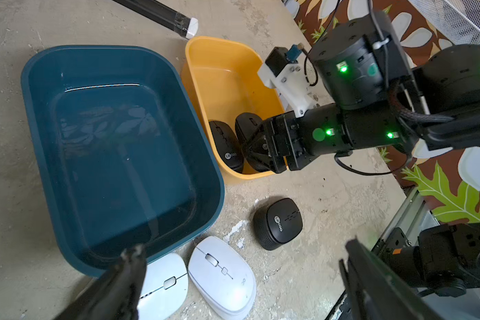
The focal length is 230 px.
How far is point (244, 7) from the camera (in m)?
0.651
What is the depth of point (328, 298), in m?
0.368
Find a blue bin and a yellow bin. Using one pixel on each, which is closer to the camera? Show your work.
Blue bin: at (123, 138), depth ≈ 31.2 cm
Yellow bin: at (226, 81), depth ≈ 46.6 cm
Compare the depths: 31.2 < 46.6
Closer: blue bin
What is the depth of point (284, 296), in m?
0.332
